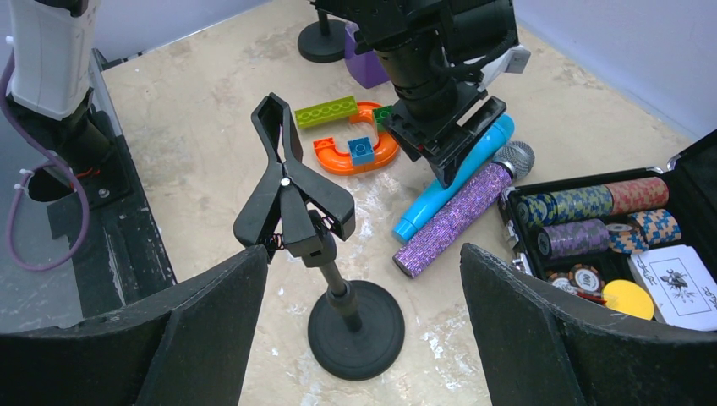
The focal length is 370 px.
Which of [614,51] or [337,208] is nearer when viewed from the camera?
[337,208]

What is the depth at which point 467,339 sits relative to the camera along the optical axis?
0.41 metres

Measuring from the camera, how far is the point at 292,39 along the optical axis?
0.70 metres

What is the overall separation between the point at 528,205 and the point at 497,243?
0.198 feet

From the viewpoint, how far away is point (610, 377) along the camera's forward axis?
0.202 ft

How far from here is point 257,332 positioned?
427mm

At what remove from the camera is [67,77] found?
40.0 cm

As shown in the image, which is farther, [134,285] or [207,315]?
[134,285]

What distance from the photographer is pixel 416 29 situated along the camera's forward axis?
297 millimetres

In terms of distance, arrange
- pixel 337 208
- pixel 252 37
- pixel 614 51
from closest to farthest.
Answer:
pixel 337 208, pixel 614 51, pixel 252 37

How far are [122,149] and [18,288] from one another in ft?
0.77

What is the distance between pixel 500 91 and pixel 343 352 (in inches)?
18.34

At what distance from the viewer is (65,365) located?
2.00 inches

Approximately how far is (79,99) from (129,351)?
0.53 metres

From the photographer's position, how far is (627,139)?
52.9cm

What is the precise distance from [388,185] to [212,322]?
431mm

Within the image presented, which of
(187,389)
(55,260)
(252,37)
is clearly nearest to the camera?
(187,389)

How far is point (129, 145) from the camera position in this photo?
1.938 feet

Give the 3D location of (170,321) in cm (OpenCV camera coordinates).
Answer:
(-4.2, 2.5, 7.9)

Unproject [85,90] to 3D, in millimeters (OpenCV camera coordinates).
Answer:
(-357, -150, 463)

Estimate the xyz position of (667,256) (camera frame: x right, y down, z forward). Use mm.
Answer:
(340, 55, 408)

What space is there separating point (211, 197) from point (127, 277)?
14.8 cm

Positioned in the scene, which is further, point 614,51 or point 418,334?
point 614,51
